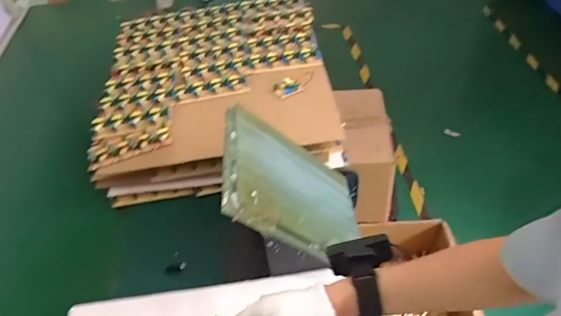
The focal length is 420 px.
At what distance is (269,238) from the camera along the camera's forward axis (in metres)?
0.52

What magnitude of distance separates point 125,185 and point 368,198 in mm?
737

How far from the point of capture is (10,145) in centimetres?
110.6

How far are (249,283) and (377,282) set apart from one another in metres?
0.24

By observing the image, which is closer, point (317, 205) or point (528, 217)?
point (317, 205)

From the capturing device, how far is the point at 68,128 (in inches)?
47.68

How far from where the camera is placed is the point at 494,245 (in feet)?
1.30

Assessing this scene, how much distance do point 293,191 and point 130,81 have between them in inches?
18.01

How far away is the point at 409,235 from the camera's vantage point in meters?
1.27

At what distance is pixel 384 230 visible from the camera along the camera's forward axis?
1.26 meters

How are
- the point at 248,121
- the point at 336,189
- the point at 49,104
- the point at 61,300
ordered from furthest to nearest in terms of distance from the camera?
1. the point at 49,104
2. the point at 61,300
3. the point at 336,189
4. the point at 248,121

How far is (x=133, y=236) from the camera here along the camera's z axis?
0.80 m

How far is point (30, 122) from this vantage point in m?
1.15

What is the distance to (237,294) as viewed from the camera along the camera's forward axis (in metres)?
0.58

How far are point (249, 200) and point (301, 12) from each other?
23.99 inches

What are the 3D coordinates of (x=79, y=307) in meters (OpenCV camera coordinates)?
(-0.283, 0.212, 0.574)

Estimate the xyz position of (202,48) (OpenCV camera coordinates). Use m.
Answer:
(-0.162, -0.228, 0.896)

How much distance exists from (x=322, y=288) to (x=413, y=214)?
125.3 centimetres

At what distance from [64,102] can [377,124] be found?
89.5 cm

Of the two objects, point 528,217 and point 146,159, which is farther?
point 528,217

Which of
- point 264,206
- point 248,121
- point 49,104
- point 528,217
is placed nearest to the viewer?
point 264,206

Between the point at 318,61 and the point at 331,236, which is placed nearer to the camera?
the point at 331,236

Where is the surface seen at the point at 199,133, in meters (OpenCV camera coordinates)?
(-0.141, -0.041, 0.730)
